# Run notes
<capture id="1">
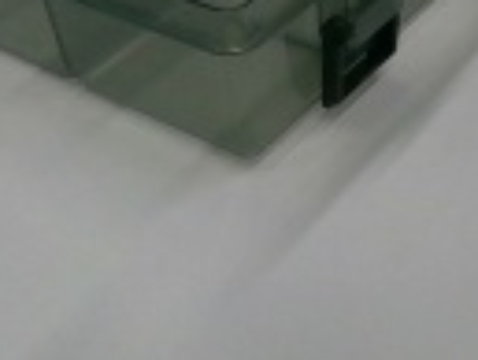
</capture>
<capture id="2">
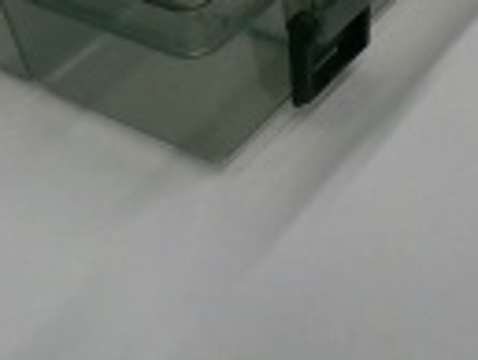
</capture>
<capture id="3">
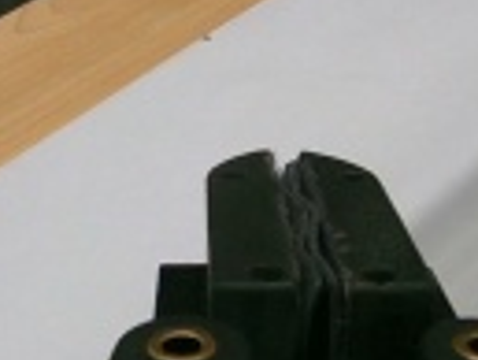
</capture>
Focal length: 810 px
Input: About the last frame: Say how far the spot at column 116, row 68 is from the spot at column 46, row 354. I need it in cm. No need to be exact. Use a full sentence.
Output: In the real scene, the spot at column 116, row 68 and the spot at column 46, row 354 are separated by 15 centimeters, point to point.
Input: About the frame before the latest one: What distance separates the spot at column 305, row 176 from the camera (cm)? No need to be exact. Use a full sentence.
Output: The z-distance from the camera to the spot at column 305, row 176 is 18 centimeters.
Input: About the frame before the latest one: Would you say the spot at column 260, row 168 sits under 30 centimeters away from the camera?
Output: yes
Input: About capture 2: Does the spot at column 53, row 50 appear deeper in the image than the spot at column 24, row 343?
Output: yes
